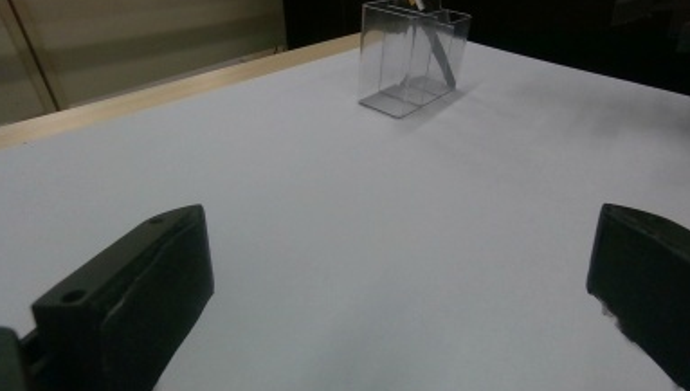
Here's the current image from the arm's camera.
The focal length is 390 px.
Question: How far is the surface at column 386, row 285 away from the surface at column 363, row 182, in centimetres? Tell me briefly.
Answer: That's roughly 10.3 cm.

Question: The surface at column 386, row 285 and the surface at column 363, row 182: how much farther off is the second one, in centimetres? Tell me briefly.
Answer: 8.1 cm, approximately.

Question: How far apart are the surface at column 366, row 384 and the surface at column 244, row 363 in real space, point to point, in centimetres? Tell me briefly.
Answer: Looks like 5.9 cm.

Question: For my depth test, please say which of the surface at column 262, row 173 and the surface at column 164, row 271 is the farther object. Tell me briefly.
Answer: The surface at column 262, row 173 is the farther one.

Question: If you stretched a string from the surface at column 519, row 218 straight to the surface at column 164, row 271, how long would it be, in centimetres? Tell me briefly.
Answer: I get 26.4 cm.

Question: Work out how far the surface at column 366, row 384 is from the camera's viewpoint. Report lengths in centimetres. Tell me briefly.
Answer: 18.0 cm or so.

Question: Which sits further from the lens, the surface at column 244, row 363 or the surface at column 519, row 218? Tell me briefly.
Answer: The surface at column 519, row 218.

